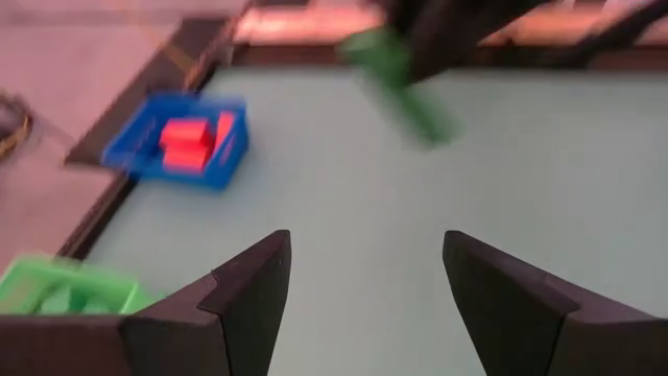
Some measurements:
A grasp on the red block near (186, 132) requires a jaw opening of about 0.065m.
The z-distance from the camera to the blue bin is 0.430m.
